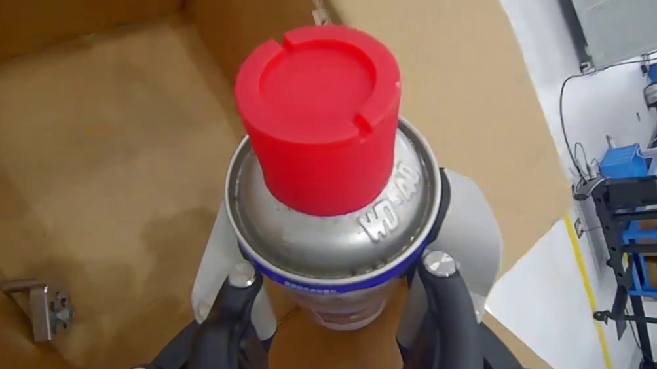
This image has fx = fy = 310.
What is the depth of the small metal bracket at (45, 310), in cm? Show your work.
Physical size ≈ 4.3 cm
Edges: (25, 278), (59, 332)
Size in the image = √((59 − 25)² + (332 − 278)²) = 64 px
Distance from the camera = focal length × physical size ÷ size in the image = 310 × 4.3 ÷ 64 = 20.8 cm
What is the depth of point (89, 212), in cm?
22.7
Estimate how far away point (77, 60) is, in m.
0.230
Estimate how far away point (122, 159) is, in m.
0.240
